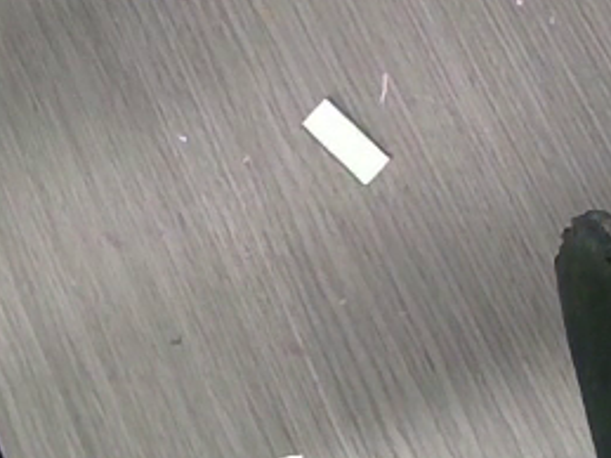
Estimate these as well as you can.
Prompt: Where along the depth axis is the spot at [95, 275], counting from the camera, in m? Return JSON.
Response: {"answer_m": 0.355}

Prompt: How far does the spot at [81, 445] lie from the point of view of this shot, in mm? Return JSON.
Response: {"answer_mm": 359}

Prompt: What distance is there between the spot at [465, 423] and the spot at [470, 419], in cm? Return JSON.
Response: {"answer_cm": 0.2}

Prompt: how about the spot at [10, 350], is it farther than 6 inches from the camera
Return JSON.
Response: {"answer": true}

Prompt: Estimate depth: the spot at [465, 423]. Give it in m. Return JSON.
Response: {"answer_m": 0.329}

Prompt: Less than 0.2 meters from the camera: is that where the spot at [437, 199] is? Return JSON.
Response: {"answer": false}

